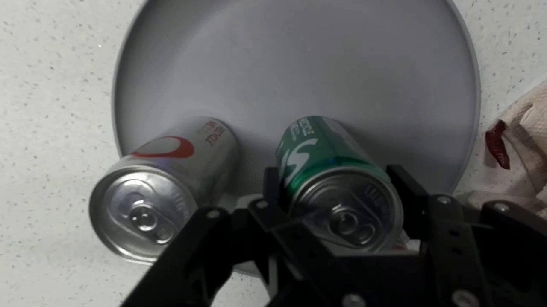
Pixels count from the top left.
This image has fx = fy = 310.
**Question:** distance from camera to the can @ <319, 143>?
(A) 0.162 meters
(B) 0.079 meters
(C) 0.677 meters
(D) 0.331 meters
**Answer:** A

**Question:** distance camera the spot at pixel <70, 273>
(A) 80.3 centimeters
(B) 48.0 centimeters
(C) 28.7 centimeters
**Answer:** C

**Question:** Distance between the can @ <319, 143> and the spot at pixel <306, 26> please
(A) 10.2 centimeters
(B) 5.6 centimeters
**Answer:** A

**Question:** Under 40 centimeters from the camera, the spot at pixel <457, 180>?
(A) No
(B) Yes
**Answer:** B

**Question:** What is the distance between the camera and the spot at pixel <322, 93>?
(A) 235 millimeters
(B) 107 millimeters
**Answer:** A

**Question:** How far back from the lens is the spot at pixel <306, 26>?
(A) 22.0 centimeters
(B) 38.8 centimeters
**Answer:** A

